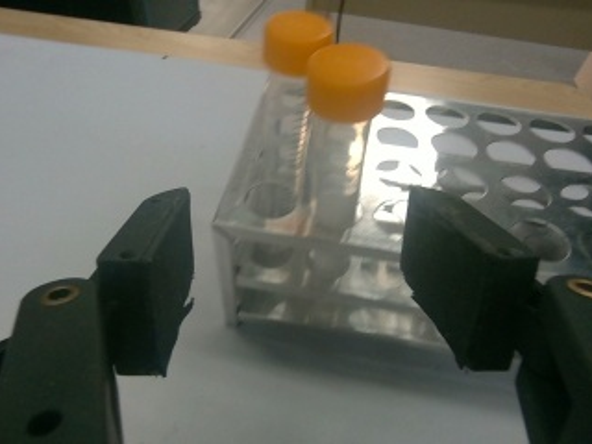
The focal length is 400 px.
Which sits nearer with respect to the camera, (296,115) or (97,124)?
(296,115)

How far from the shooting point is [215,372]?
0.573 ft

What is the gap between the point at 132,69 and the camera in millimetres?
348

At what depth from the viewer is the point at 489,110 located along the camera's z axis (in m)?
0.198

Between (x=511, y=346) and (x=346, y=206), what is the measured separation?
0.066 m

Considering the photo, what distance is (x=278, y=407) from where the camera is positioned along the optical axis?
0.548 ft

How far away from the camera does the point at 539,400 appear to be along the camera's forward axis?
69 millimetres

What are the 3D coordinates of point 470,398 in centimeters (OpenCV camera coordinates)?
(7.4, 7.6, 17.6)

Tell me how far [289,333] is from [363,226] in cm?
7.6

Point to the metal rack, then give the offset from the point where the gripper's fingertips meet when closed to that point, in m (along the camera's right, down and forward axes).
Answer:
(528, 185), offset (0.088, -0.020, 0.049)

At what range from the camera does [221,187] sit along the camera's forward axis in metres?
0.254

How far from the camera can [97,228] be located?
22.4 cm

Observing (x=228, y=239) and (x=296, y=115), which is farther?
(x=296, y=115)

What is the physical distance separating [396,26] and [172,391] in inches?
93.81

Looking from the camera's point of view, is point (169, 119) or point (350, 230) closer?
point (350, 230)

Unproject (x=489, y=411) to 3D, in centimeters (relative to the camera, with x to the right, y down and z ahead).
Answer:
(8.1, 8.0, 17.3)

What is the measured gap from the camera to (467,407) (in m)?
0.173

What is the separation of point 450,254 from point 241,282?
0.095 m
